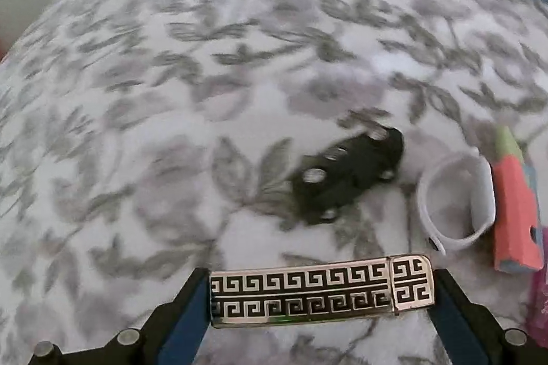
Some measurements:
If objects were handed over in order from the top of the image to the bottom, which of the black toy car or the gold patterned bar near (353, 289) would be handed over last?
The gold patterned bar
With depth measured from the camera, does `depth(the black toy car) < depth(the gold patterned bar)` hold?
No
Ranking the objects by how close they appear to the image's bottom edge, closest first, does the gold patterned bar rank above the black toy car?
Yes
